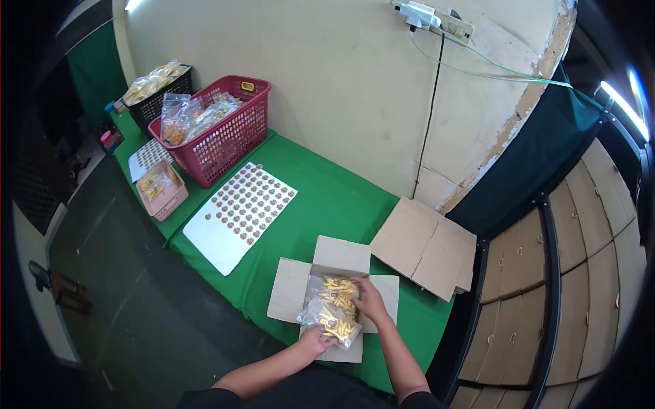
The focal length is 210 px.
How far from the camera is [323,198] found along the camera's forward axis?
35.62 inches

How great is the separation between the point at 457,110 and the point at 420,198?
45.7cm

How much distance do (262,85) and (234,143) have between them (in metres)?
0.316

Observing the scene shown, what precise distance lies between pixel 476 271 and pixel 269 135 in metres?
1.218

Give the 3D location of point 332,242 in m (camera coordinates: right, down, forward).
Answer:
(0.000, 0.149, 0.690)

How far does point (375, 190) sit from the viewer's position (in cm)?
95.6

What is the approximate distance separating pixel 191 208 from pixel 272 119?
631 millimetres

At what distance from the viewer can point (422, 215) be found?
84.0 centimetres

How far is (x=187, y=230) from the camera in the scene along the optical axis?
735 mm

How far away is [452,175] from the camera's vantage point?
2.389 feet

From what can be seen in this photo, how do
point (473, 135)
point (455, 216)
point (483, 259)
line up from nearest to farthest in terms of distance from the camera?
point (473, 135), point (483, 259), point (455, 216)

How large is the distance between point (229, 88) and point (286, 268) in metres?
1.010

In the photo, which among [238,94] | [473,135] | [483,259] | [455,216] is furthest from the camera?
[238,94]

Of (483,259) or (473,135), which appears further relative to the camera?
(483,259)

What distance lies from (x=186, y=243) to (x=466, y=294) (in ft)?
3.920

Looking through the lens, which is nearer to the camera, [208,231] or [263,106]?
[208,231]

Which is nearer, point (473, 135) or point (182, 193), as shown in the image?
point (473, 135)

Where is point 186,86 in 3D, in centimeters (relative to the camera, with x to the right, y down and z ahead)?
(-103.7, -79.2, 105.7)

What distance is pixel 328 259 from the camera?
0.656 metres

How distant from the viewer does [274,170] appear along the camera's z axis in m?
0.962

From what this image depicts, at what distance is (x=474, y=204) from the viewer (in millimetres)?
738

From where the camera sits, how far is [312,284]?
2.114ft

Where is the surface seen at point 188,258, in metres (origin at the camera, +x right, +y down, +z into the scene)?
(-0.584, 0.246, 0.672)
